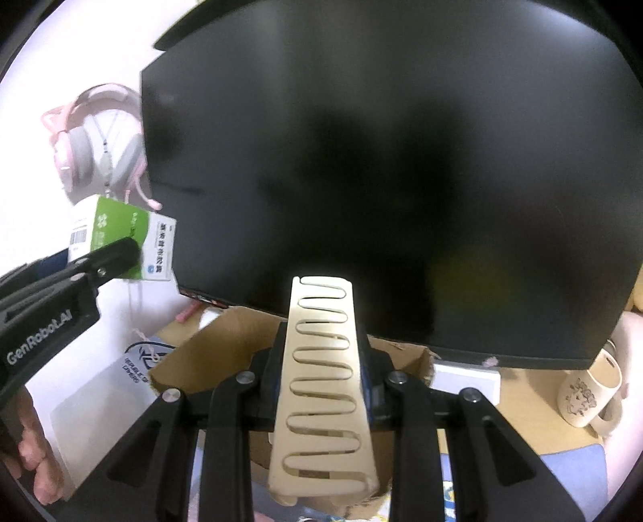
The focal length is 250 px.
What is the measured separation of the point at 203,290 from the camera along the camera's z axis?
0.324m

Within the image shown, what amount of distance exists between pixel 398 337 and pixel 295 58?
265mm

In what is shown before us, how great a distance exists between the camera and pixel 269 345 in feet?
0.960

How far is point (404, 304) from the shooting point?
0.689 ft

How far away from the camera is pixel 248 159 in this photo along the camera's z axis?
7.95 inches

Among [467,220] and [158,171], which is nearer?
[467,220]

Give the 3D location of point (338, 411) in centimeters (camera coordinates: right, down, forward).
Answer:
(0.6, 4.6, 6.9)

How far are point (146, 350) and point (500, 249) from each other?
50.9 centimetres

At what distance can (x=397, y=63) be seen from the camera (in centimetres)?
12.1

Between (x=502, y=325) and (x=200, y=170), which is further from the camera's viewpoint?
(x=200, y=170)

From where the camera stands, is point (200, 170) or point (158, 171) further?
point (158, 171)

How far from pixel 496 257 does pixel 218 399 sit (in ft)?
0.651

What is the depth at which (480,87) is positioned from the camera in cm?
10.7

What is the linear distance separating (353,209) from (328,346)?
124 mm

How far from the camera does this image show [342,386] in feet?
0.254

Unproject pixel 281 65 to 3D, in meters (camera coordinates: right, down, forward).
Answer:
(-0.031, -0.162, 0.149)

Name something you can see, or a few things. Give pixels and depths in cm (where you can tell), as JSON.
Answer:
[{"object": "counter", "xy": [531, 402]}, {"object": "open cardboard box", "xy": [225, 345], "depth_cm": 28.1}, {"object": "cream mug", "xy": [587, 398]}, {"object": "cream hair clip", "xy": [320, 386], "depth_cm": 7.8}]

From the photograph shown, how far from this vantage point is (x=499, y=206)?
0.140m
